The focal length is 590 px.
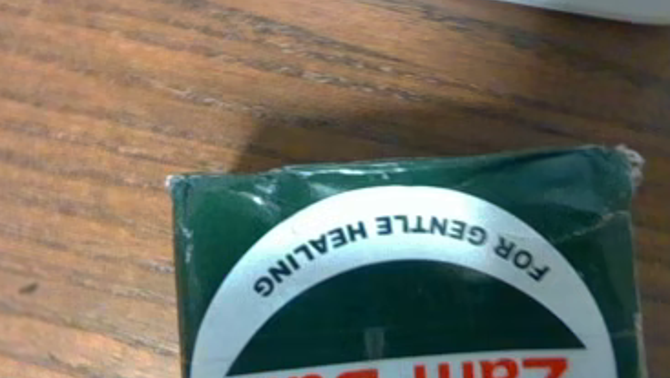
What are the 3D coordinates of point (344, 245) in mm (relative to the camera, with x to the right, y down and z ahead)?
(1, 7, 73)

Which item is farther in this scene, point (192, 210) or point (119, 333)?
point (119, 333)

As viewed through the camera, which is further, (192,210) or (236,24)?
(236,24)

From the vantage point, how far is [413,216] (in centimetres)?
7.3

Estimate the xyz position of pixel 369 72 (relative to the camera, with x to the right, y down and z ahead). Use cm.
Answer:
(0.6, -2.0, 10.3)

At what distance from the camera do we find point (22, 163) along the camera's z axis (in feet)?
0.354

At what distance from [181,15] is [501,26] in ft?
0.182

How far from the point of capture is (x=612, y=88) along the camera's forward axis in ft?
0.324

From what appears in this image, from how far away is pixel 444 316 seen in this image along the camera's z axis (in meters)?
0.070

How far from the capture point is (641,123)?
9.8 centimetres

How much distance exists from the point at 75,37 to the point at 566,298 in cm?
9.2

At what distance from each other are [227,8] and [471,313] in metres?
0.069

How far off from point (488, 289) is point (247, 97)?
0.056m

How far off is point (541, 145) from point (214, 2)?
0.203 feet

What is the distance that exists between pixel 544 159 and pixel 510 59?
34mm

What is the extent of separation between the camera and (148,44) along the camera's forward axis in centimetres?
10.8

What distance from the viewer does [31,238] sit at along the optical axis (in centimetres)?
10.6

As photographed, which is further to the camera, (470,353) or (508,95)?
(508,95)

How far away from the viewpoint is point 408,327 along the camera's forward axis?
0.071 metres

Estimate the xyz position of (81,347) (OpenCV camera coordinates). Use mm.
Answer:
(-43, 27, 103)

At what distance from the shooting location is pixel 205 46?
0.350 ft
